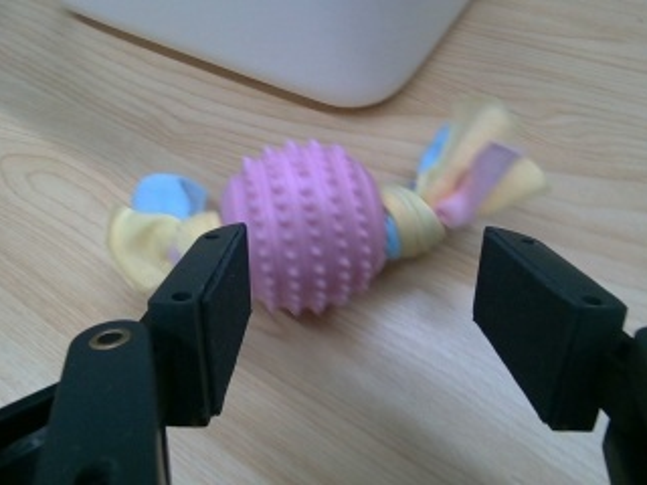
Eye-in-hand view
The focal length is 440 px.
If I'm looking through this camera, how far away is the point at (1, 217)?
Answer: about 7.8 inches
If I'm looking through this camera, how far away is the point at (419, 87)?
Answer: about 8.8 inches
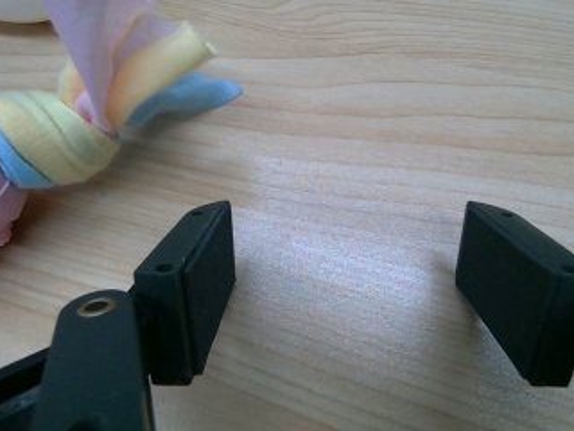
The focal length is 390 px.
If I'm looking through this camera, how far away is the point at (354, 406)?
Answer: about 3.6 inches
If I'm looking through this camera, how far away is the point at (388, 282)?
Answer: about 4.1 inches
